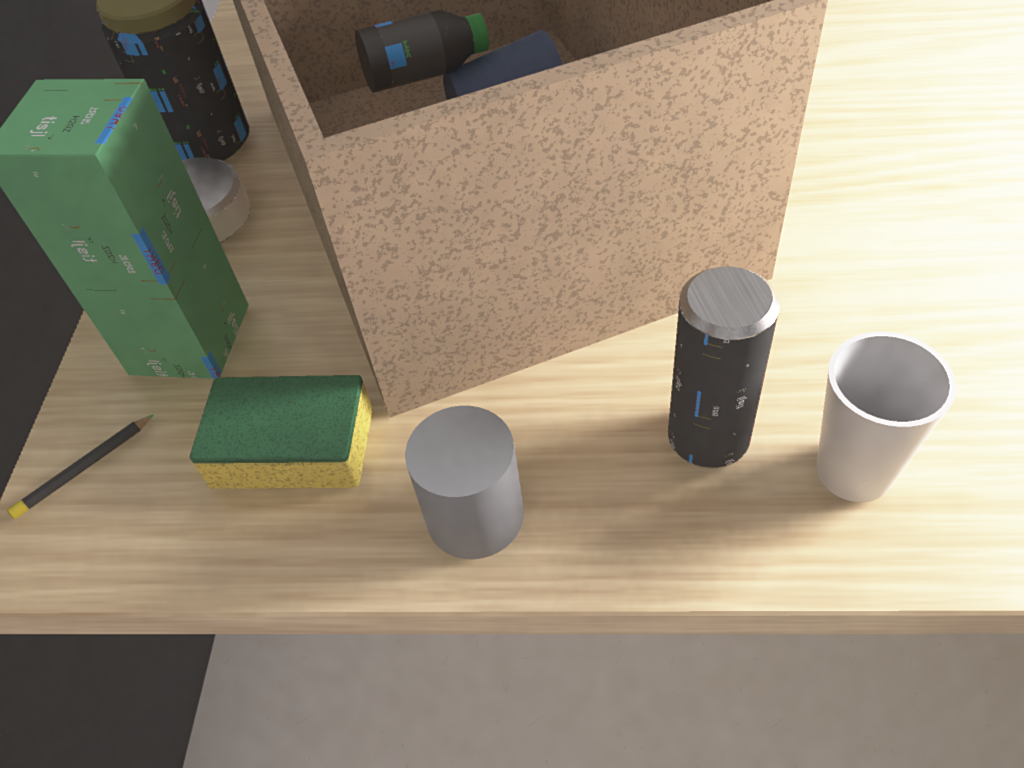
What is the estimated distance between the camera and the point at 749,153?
564mm

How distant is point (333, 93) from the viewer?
0.86 m

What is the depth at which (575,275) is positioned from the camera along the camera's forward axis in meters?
0.59

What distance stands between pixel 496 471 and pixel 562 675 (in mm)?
1024

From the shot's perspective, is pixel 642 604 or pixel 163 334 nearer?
pixel 642 604

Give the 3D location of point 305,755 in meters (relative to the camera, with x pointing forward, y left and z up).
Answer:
(1.389, 0.319, -0.573)

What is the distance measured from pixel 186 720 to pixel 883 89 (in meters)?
1.30

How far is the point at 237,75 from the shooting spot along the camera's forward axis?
90.1 cm

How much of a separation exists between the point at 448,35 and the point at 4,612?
522 mm

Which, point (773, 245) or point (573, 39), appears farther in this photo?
point (573, 39)

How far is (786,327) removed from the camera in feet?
2.10

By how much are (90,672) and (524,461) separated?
842mm

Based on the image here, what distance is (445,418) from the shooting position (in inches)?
20.65

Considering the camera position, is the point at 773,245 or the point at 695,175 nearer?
the point at 695,175

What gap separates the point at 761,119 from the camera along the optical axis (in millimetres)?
546

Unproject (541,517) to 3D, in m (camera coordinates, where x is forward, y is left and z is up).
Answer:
(0.563, -0.018, -0.084)

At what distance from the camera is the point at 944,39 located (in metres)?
0.84
